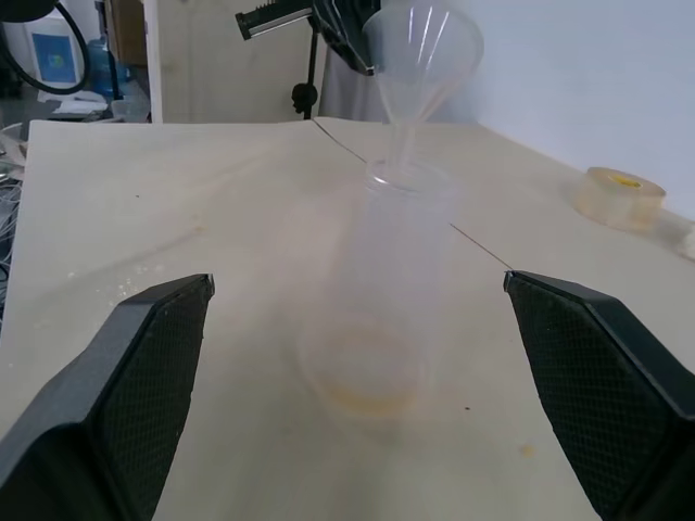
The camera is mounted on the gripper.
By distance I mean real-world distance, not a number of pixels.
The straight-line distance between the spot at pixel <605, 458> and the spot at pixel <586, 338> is 2 cm.
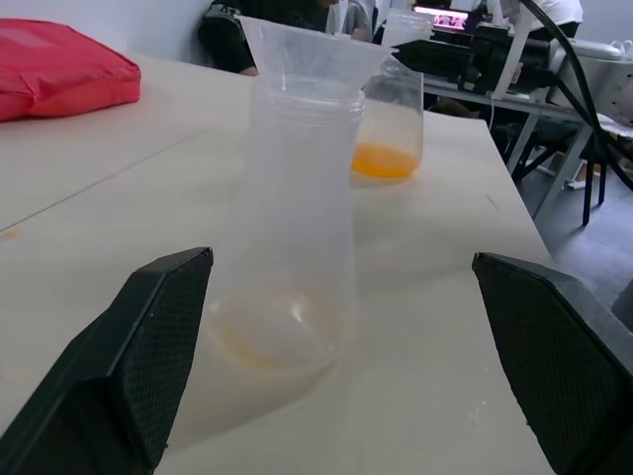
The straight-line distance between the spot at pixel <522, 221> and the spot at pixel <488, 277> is 36 cm.
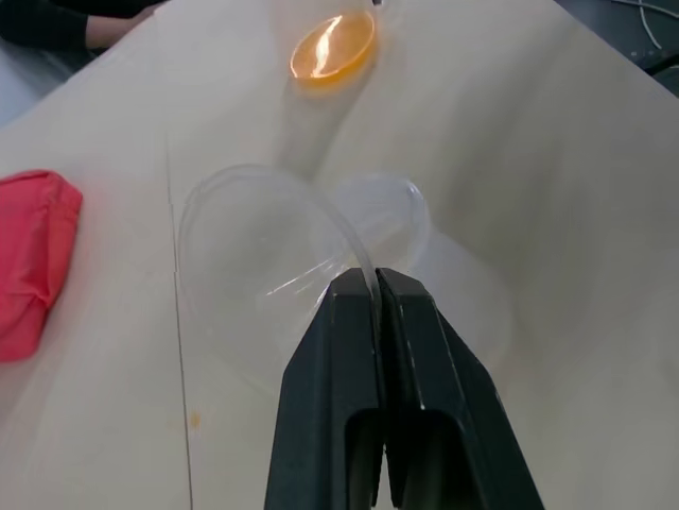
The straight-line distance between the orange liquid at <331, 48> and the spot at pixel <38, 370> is 46 cm.
